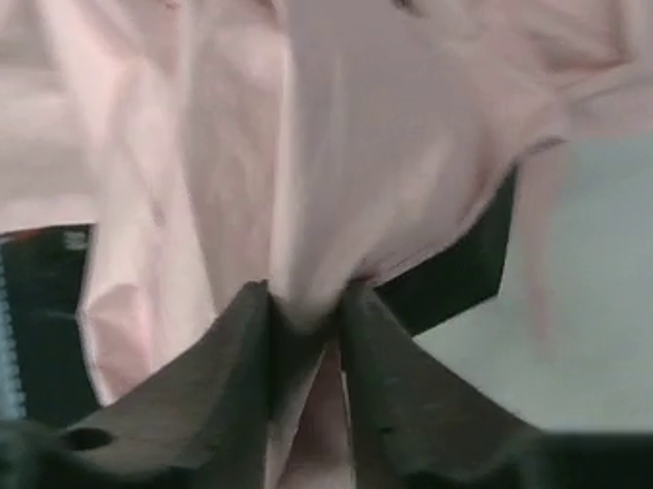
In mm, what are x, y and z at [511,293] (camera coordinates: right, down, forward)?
(127, 33, 519)

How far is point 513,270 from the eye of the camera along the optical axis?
0.53 metres

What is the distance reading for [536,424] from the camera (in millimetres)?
480

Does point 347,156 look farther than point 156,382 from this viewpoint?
Yes

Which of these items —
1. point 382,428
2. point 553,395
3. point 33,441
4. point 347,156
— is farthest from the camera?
point 553,395

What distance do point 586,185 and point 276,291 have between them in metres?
0.46

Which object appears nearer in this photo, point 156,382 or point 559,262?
point 156,382

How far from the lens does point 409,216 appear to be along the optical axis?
0.15m

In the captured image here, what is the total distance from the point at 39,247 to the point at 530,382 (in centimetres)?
38.3

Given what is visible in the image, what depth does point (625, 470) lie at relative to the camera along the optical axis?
0.108ft

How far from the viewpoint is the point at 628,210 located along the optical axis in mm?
529

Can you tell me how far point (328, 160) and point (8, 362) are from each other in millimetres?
492

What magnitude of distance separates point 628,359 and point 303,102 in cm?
41.6

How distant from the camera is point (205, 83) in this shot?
0.509 feet

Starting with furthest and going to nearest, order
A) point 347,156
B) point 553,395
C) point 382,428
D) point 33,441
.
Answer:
point 553,395 > point 347,156 > point 382,428 > point 33,441

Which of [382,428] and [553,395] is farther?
[553,395]

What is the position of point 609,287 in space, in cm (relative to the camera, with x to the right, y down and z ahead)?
(19.0, 2.8, 50.8)

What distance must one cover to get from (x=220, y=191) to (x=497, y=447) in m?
0.09

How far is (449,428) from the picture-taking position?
0.253 ft

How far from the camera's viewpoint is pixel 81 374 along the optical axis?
1.756ft

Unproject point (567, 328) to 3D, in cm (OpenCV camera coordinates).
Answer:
(15.9, 5.5, 50.2)

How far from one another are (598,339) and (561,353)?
2.5 centimetres

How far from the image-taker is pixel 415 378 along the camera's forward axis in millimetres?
94
